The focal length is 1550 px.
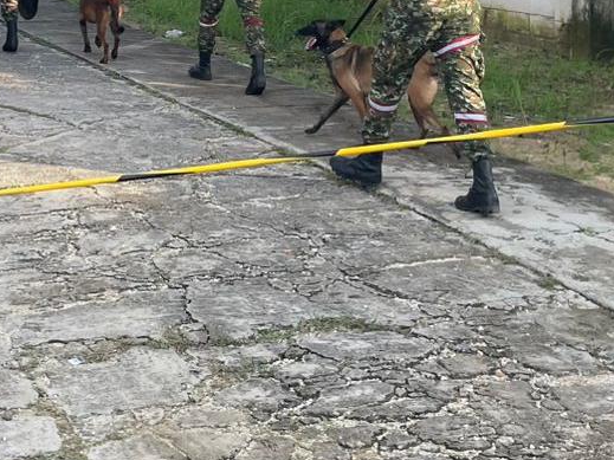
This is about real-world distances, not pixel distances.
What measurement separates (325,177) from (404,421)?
3419 millimetres

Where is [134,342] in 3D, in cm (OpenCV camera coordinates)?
(-62, 40, 551)

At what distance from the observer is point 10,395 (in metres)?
4.97

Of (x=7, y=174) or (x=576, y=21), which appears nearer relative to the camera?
(x=7, y=174)

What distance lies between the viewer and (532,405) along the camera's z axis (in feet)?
16.4

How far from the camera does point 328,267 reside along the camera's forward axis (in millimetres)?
6469

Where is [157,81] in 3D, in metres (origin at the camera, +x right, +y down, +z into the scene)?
(-1.09, -1.09, 11.28)

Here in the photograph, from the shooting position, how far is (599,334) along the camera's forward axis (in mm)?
5711

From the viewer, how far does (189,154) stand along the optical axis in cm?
856

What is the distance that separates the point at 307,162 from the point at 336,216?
131cm

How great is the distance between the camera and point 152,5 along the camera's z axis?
51.6 feet

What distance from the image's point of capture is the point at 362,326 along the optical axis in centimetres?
572

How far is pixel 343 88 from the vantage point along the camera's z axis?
891cm

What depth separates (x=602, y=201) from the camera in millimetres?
7810

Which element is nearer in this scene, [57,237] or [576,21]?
[57,237]

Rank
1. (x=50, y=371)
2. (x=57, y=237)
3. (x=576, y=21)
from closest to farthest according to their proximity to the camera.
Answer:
1. (x=50, y=371)
2. (x=57, y=237)
3. (x=576, y=21)

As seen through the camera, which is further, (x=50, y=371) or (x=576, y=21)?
(x=576, y=21)

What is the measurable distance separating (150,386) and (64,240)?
6.21 feet

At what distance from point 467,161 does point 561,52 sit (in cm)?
394

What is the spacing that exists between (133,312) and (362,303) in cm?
88

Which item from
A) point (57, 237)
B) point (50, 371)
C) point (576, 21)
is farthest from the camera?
point (576, 21)

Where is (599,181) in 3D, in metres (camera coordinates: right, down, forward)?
(1.53, -0.26, 8.28)

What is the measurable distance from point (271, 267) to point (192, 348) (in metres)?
1.06
